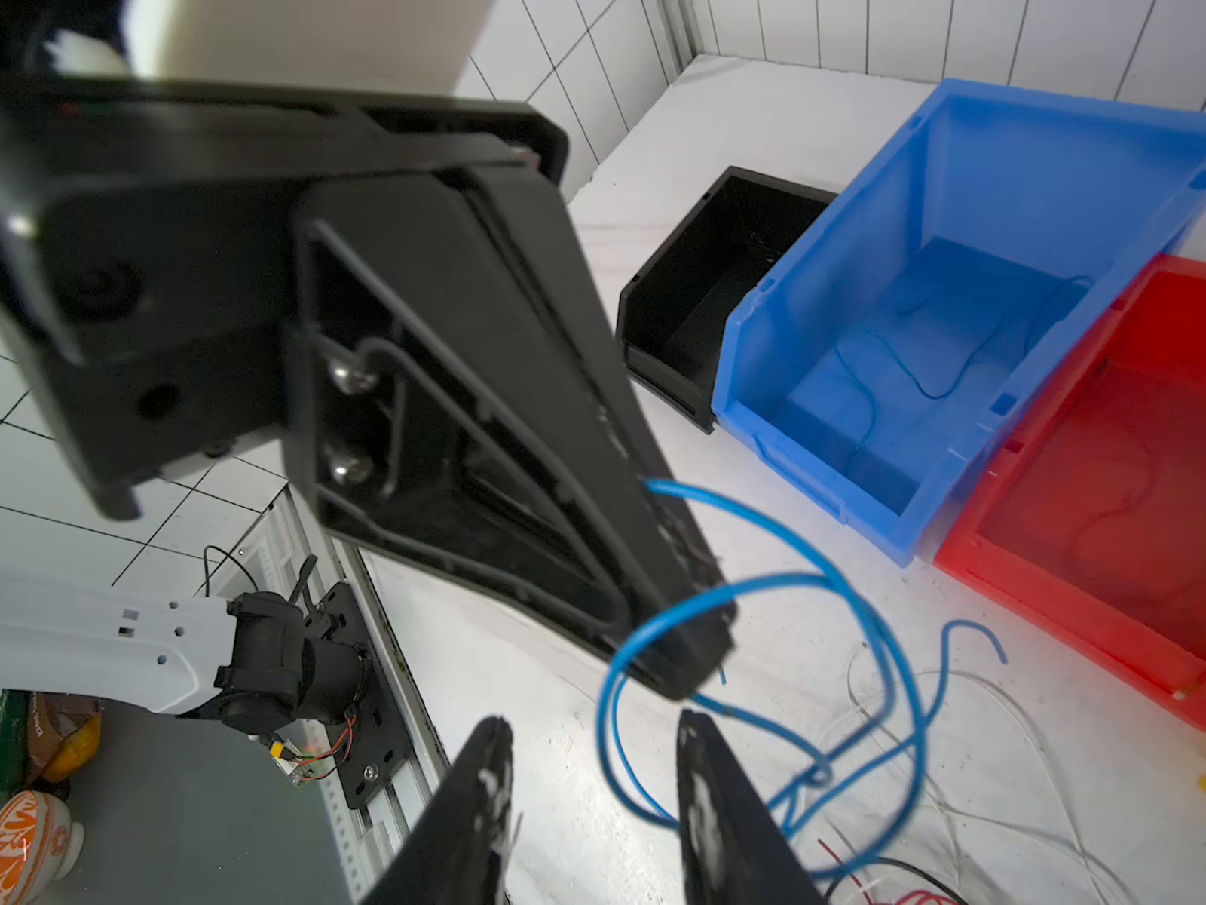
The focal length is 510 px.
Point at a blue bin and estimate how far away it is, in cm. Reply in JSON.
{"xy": [896, 341], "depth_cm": 38.4}
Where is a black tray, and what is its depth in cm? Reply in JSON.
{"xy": [756, 212], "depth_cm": 43.8}
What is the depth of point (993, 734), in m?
0.27
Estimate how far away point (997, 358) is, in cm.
34.7
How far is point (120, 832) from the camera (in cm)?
54.1
